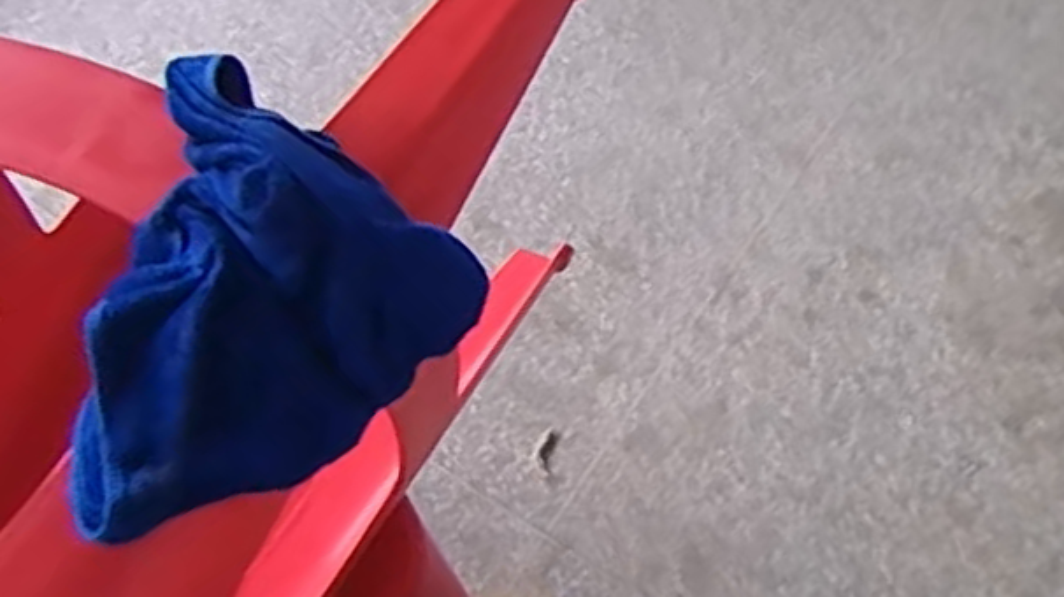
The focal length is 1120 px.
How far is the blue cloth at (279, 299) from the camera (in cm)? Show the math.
Edges: (197, 54), (197, 508)
Actual span ≈ 20.2 cm
Apparent span = 508 - 54 = 454 px
Depth = focal length × actual span / apparent span = 1120 × 20.2 / 454 = 49.8 cm
